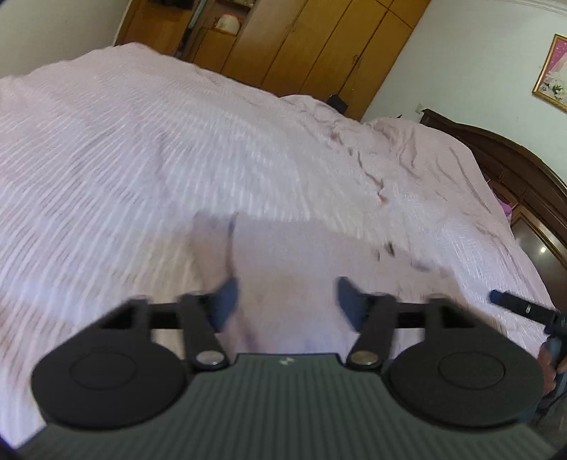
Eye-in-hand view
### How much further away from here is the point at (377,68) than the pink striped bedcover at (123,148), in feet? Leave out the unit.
8.0

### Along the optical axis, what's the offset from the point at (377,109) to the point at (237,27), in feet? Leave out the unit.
-2.2

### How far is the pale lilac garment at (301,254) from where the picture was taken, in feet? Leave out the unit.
1.0

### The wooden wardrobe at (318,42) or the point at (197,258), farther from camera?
wooden wardrobe at (318,42)

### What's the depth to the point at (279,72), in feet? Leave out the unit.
8.3

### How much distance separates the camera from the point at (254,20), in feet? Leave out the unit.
6.9

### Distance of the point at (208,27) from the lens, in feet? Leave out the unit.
7.5

